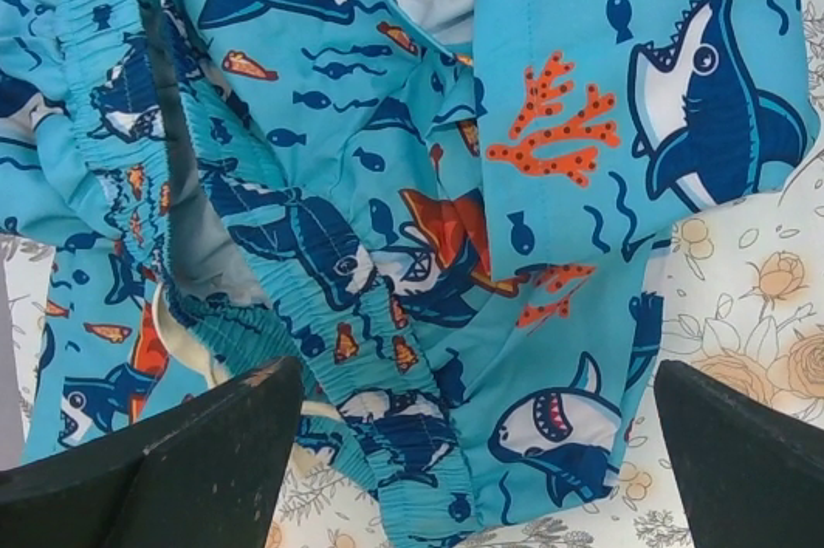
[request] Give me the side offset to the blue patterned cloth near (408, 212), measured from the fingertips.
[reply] For the blue patterned cloth near (408, 212): 1.1 inches to the left.
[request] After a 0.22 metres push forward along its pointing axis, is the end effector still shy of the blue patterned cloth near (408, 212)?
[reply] Nope.
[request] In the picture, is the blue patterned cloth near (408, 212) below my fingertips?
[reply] Nope.
